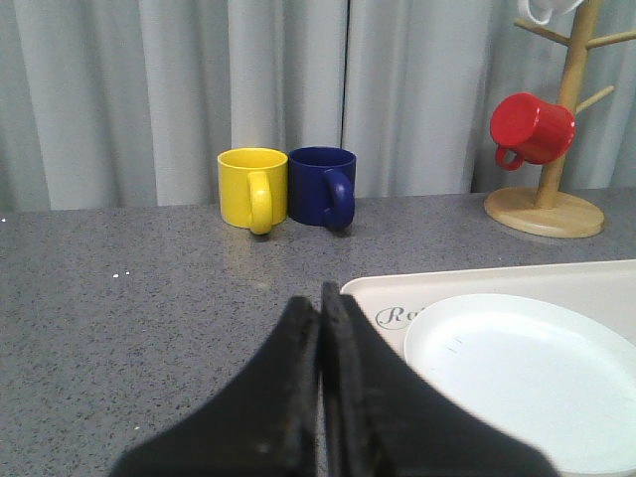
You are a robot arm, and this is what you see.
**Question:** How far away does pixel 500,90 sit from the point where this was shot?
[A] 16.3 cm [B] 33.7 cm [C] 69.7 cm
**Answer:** [C]

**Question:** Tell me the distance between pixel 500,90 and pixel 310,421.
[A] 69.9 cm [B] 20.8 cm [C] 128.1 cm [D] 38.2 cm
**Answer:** [A]

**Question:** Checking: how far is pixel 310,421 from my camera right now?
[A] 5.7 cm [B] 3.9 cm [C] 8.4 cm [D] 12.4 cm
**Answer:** [C]

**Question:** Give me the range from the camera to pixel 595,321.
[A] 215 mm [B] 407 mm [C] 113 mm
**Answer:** [B]

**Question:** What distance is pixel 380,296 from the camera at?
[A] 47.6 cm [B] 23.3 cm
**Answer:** [A]

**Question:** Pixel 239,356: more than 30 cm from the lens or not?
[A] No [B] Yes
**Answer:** [B]

